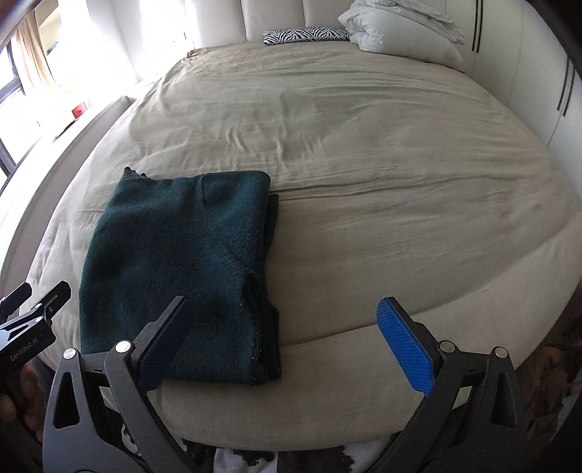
Q: Which one's nearer, point column 378, row 257 or point column 334, row 372?
A: point column 334, row 372
Q: What is the depth value of point column 295, row 150? Round it.
A: 32 centimetres
Q: Depth estimate for point column 438, row 206, please. Round it.
A: 26 centimetres
Q: How far away does point column 336, row 313 sit from the point where this was shot? Round it.
A: 21 centimetres
Q: please estimate depth for point column 123, row 283
Round it.
A: 18 centimetres
Q: I'd like the distance from the camera to point column 320, row 299. Round it.
A: 22 centimetres
